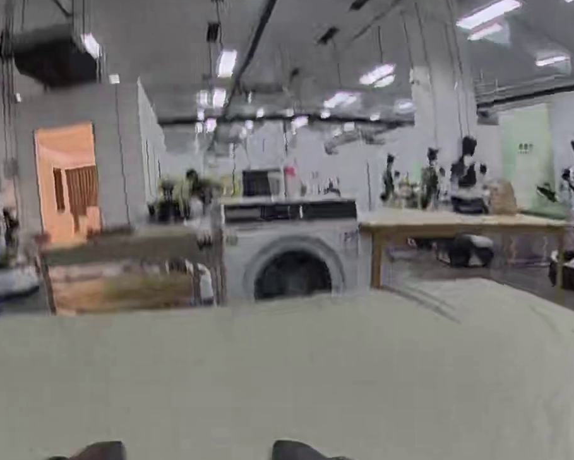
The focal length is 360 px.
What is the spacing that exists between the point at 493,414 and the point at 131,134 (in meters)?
6.513

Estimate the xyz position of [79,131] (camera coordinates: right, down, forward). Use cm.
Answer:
(-366.9, -195.2, 573.1)

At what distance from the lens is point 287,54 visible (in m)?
8.844

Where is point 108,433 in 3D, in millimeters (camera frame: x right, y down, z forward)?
(-228, 271, 384)

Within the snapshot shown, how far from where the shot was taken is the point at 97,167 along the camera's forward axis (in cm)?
569.6

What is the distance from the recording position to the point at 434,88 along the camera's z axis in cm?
643.7

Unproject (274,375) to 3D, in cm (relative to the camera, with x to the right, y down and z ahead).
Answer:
(-1.5, 24.8, 58.5)

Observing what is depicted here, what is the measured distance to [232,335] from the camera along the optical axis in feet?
2.531

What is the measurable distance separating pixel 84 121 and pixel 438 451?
265.97 inches

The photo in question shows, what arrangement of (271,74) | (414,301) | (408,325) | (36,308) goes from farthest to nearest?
(271,74) → (36,308) → (414,301) → (408,325)

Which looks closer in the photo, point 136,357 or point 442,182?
point 136,357

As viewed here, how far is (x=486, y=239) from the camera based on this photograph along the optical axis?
4.319m

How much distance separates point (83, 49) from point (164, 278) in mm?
4893

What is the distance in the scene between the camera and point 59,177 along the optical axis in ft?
18.463

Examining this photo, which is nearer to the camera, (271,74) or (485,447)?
(485,447)

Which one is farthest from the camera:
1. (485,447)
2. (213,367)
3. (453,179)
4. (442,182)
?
(442,182)

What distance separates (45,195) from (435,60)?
7832 mm

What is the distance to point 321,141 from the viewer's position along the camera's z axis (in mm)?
8623

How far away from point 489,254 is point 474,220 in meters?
2.848

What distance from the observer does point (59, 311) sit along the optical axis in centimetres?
147.1

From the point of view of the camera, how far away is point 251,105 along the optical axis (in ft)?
28.719

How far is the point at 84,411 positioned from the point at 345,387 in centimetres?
41.6

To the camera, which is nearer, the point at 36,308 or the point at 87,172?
the point at 36,308
